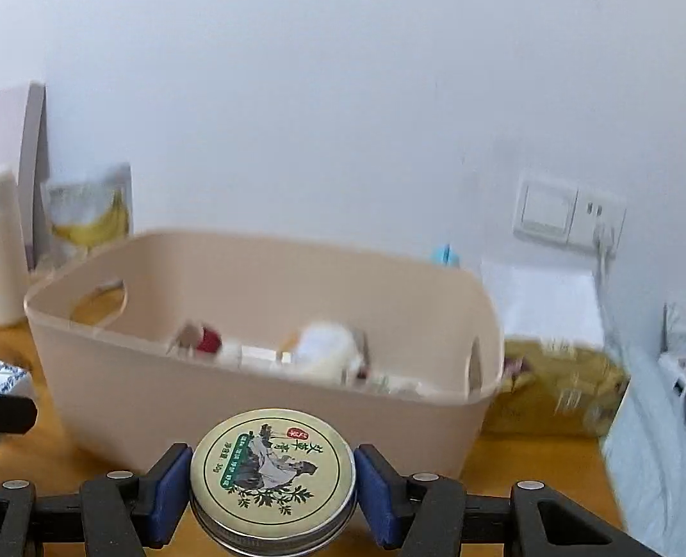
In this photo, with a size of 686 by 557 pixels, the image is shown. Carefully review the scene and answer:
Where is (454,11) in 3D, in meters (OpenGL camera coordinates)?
(0.164, 0.371, -0.577)

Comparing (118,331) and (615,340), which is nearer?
(118,331)

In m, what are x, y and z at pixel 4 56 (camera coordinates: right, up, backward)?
(-0.609, 0.456, -0.669)

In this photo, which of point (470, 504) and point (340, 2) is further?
point (340, 2)

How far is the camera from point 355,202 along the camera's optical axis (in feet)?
2.28

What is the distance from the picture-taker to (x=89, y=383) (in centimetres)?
23.7

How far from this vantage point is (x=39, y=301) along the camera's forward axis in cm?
27.0

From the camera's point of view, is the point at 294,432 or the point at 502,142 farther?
the point at 502,142

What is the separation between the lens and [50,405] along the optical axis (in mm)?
334

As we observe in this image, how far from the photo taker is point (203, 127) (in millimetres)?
685

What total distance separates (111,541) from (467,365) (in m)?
0.32

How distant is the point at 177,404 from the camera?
0.729ft

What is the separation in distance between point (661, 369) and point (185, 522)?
53.4cm

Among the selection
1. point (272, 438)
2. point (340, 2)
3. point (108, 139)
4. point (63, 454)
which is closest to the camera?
point (272, 438)

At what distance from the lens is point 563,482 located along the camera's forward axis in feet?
1.05

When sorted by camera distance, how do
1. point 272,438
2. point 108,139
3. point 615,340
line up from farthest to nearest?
point 108,139 > point 615,340 > point 272,438

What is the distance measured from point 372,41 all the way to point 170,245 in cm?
41.4

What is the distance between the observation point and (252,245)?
1.326ft

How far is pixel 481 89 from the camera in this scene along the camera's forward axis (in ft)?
2.01

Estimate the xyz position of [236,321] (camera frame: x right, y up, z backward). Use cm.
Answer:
(-9.6, -3.8, -42.5)

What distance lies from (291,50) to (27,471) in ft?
2.00

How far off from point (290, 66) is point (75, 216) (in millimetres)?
359

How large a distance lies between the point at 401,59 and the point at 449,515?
0.64 meters
